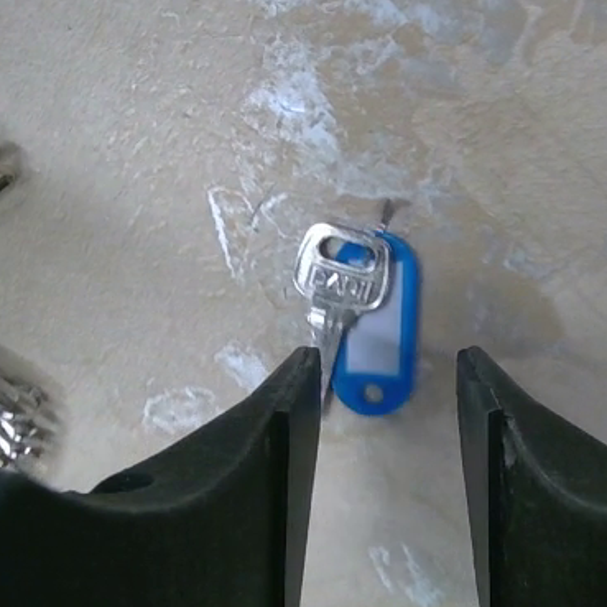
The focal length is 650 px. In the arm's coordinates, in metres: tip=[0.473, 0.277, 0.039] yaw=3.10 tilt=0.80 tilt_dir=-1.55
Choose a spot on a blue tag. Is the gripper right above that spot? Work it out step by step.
Blue tag: pixel (370, 329)
Going straight down, the gripper lands at: (395, 344)
Gap right in the image ≈ -0.007 m
Gap up in the image ≈ 0.004 m
Image right, in the arm's axes = (cos(yaw), sin(yaw)) = (cos(3.10), sin(3.10)) = (-0.999, 0.042)
Image up, in the arm's axes = (-sin(yaw), cos(yaw)) = (-0.042, -0.999)
Move = gap right × image right + gap up × image up = -0.007 × (-0.999, 0.042) + 0.004 × (-0.042, -0.999) = (0.007, -0.004) m
Goal = tip + move = (0.473, 0.277) + (0.007, -0.004) = (0.480, 0.273) m
Distance to move = √(0.007² + (-0.004)²) = 0.008 m
Lined up (within 0.02 m)? 0.008 < 0.02, so yes
